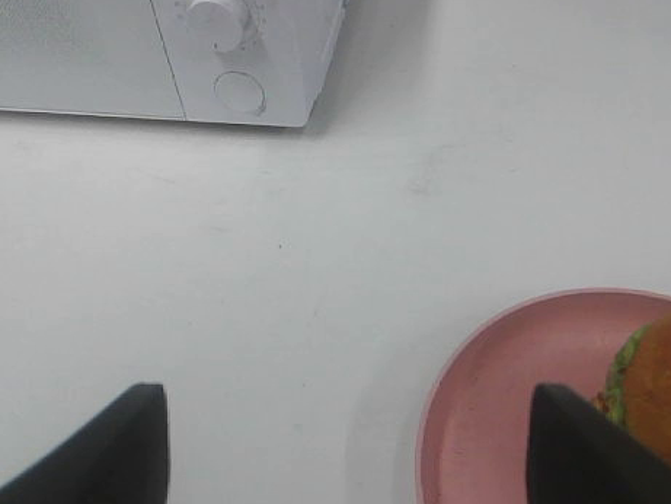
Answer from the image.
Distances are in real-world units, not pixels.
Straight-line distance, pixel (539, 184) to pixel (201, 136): 25.3 cm.
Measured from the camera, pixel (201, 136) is 55.6 cm away.
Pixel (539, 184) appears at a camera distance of 49.6 cm.
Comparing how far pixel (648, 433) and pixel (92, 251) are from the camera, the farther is pixel (92, 251).
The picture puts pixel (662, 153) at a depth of 50.7 cm.
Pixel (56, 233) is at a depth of 50.0 cm.
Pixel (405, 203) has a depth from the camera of 49.3 cm.
